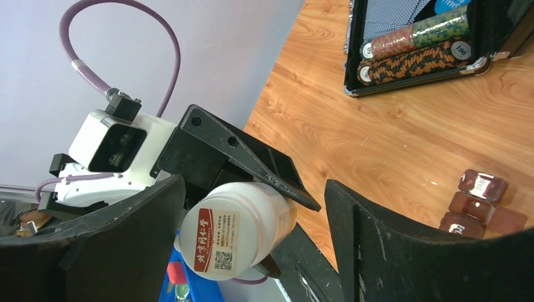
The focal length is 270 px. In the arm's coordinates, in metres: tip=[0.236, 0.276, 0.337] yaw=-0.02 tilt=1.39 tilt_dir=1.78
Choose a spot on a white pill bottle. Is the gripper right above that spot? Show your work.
White pill bottle: at (240, 221)
Going straight down, the gripper lands at: (459, 227)
Offset right in the image ≈ -0.001 m
Offset up in the image ≈ -0.022 m (measured in the arm's xy plane; from this camera angle, the point appears above the landing spot)
Image right, in the arm's axes = (cos(yaw), sin(yaw)) = (cos(-0.02), sin(-0.02)) = (1.000, -0.020)
Image up, in the arm's axes = (-sin(yaw), cos(yaw)) = (0.020, 1.000)
Move = offset right · image right + offset up · image up = -0.001 · (1.000, -0.020) + (-0.022) · (0.020, 1.000) = (-0.001, -0.022) m
New position = tip + move = (0.236, 0.276) + (-0.001, -0.022) = (0.235, 0.254) m
Distance to move = √((-0.001)² + (-0.022)²) = 0.022 m
Lined up (within 0.02 m)? 0.022 ≥ 0.02, so no
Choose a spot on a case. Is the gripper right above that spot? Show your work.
Case: at (499, 18)
Going straight down, the gripper lands at: (459, 227)
Offset right in the image ≈ 0.112 m
Offset up in the image ≈ 0.223 m
Image right, in the arm's axes = (cos(yaw), sin(yaw)) = (cos(-0.02), sin(-0.02)) = (1.000, -0.020)
Image up, in the arm's axes = (-sin(yaw), cos(yaw)) = (0.020, 1.000)
Move = offset right · image right + offset up · image up = 0.112 · (1.000, -0.020) + 0.223 · (0.020, 1.000) = (0.116, 0.221) m
New position = tip + move = (0.236, 0.276) + (0.116, 0.221) = (0.352, 0.497) m
Distance to move = √(0.116² + 0.221²) = 0.250 m
Lined up (within 0.02 m)? 0.250 ≥ 0.02, so no
